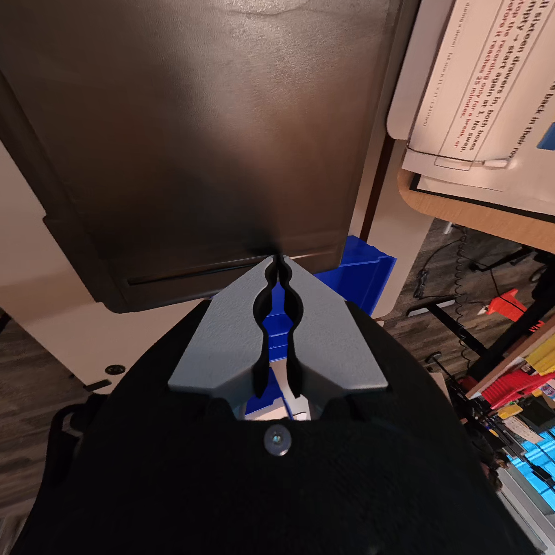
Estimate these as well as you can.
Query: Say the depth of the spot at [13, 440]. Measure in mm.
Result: The depth is 1606 mm.
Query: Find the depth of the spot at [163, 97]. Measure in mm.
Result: Somewhere near 90 mm.
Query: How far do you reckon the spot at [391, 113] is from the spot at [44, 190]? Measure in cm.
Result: Close to 39.6 cm.
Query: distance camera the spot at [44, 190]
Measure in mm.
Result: Roughly 96 mm.
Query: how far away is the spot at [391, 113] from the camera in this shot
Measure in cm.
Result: Roughly 32.7 cm from the viewpoint.
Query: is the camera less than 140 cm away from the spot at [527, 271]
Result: No.
